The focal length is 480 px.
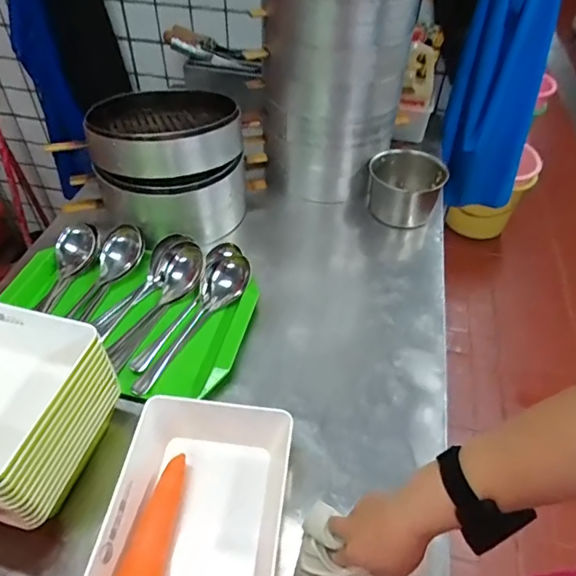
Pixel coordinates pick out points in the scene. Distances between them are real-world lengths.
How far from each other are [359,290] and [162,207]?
38.0 cm

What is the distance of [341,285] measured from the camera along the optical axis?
2.854ft

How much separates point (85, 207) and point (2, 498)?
2.036ft

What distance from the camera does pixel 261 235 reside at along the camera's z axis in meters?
1.017

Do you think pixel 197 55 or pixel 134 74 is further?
pixel 134 74

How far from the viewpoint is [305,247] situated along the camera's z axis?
103.2cm

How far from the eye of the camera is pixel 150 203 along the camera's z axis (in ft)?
2.765

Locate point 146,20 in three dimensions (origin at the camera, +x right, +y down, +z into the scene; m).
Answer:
(-0.365, -0.689, 1.236)

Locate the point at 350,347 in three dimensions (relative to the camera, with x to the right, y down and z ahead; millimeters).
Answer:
(102, 98, 787)

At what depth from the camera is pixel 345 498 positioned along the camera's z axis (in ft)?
2.067

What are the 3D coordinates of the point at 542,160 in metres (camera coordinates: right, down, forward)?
(0.948, -0.476, 1.789)

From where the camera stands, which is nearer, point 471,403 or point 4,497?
point 4,497

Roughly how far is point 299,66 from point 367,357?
508 millimetres

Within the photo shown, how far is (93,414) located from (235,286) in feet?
1.005

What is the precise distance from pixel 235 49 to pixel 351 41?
502 millimetres

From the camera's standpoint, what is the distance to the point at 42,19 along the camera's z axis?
3.986 ft

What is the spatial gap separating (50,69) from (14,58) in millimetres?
146

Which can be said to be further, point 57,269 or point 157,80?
point 157,80

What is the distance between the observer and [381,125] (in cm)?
95.6

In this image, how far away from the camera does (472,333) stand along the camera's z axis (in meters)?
1.689

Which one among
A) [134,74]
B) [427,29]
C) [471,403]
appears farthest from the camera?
[471,403]

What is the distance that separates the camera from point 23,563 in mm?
553

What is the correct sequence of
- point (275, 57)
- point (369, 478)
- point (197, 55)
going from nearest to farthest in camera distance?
1. point (369, 478)
2. point (275, 57)
3. point (197, 55)
